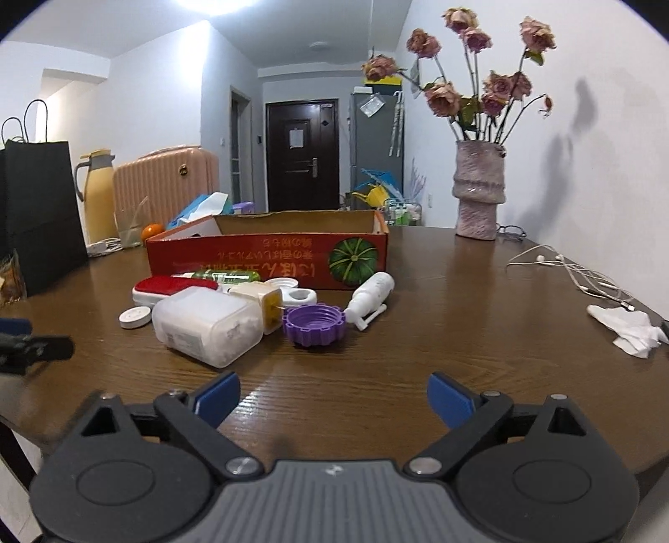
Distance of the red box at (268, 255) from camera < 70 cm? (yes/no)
Yes.
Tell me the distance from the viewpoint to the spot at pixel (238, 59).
Around 297 cm.
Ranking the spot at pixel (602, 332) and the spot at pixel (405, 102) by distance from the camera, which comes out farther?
The spot at pixel (405, 102).
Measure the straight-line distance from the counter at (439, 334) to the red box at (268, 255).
Around 22 cm.
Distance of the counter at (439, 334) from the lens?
Around 27 cm.
